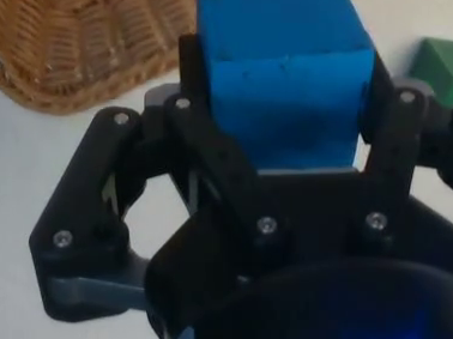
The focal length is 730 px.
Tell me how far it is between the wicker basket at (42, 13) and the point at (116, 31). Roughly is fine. 0.04 metres
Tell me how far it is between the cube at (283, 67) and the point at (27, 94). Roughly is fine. 0.22 metres
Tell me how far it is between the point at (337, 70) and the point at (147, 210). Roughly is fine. 0.36 metres
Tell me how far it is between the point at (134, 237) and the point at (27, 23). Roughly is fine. 0.21 metres
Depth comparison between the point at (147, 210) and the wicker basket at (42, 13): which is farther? The point at (147, 210)
